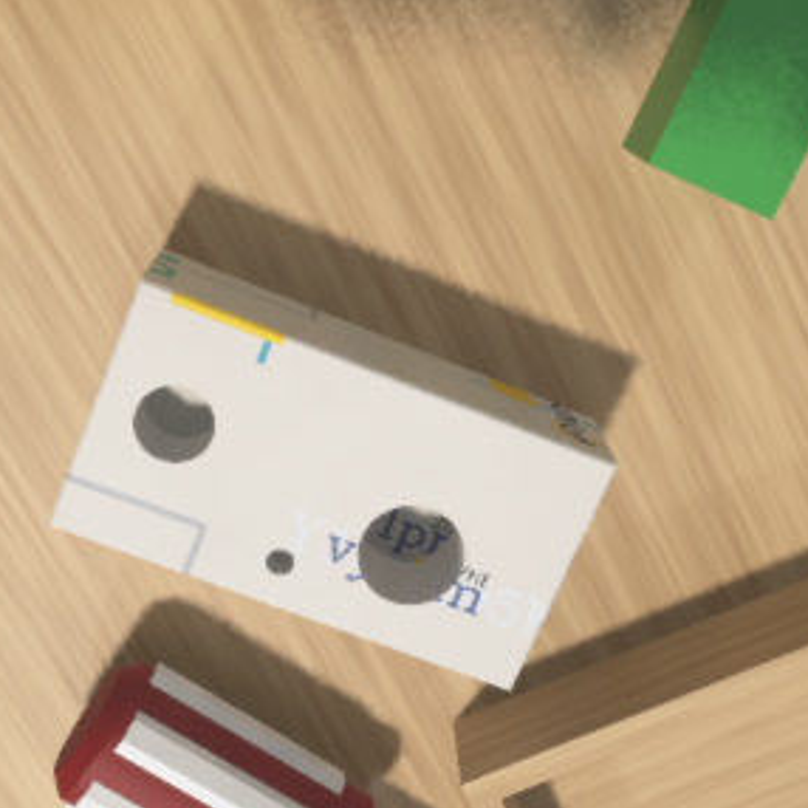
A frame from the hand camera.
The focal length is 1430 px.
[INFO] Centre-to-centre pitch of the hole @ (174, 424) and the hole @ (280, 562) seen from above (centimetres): 3 cm
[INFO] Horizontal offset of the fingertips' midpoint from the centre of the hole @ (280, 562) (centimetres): 3 cm
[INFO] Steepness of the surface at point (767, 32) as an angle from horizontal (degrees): 0°
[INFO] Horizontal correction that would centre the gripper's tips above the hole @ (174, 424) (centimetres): 4 cm
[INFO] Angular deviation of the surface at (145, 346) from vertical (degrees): 90°
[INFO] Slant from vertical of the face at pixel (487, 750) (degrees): 0°
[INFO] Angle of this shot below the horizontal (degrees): 73°
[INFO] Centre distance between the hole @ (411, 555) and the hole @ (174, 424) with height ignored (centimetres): 4 cm
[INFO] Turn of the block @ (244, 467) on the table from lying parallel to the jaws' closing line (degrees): 21°
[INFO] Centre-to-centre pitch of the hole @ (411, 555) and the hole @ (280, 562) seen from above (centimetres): 2 cm
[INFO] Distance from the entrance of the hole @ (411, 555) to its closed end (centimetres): 2 cm
